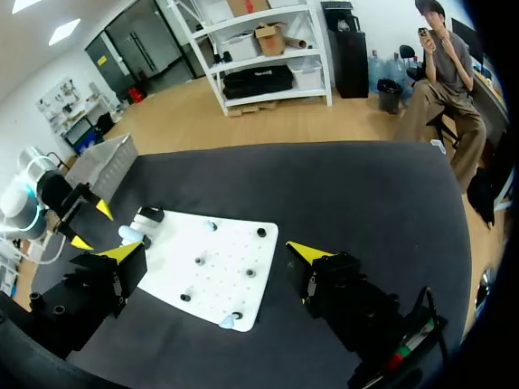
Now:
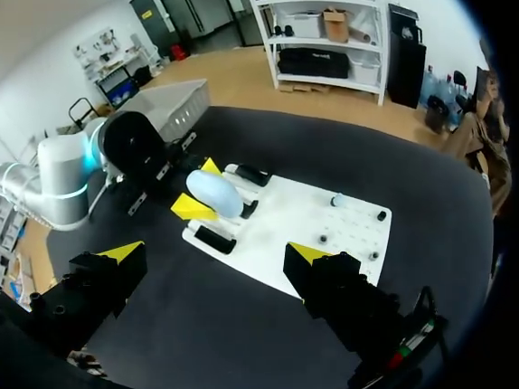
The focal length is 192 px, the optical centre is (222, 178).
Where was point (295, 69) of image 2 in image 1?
[240, 92]
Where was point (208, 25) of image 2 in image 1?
[160, 63]
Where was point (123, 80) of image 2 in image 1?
[87, 130]
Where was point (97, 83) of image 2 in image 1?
[62, 136]
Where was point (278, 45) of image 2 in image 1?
[222, 72]
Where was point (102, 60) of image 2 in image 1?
[65, 111]
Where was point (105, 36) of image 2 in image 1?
[65, 87]
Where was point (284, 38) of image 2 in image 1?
[224, 65]
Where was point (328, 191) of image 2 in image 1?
[211, 217]
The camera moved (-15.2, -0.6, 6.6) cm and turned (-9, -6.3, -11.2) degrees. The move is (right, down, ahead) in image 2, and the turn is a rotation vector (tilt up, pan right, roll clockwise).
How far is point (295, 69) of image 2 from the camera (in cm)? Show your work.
Match in image 1: (240, 92)
Lens distortion: too large to triangulate
Depth ≈ 162.2 cm
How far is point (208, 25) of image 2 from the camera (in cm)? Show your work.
Match in image 1: (160, 63)
Lens distortion: too large to triangulate
Depth ≈ 301.3 cm
